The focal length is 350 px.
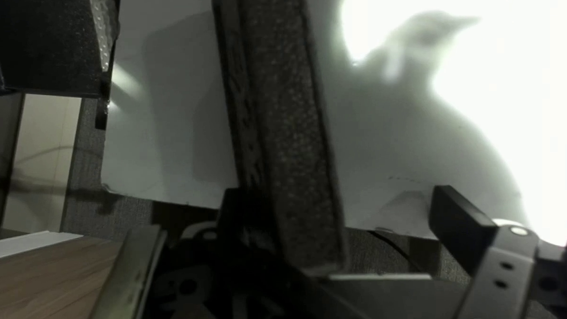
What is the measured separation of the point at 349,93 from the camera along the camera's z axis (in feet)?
0.579

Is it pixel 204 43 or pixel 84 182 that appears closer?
pixel 204 43

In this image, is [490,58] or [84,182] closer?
[490,58]

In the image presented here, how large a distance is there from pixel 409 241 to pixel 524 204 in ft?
3.091

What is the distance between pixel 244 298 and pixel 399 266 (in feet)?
3.439

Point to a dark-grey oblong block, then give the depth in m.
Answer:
[286, 111], 0.129 m

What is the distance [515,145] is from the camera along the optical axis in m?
0.168

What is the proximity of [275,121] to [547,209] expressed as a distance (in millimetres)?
138

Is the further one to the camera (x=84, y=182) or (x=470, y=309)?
(x=84, y=182)

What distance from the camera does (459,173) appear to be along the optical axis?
170 millimetres

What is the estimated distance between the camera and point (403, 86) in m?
0.174

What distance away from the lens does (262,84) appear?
12.8 centimetres

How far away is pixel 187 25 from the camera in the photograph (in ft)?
0.616

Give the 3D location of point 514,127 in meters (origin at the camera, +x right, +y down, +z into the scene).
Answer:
(0.110, -0.015, 0.169)

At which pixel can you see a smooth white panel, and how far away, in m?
(380, 144), 0.173 m

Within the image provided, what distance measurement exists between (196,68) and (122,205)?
111.7cm

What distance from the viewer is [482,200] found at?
169 mm

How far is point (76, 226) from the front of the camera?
3.827 feet

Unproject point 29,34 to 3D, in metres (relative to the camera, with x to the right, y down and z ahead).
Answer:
(-0.188, -0.092, 0.255)
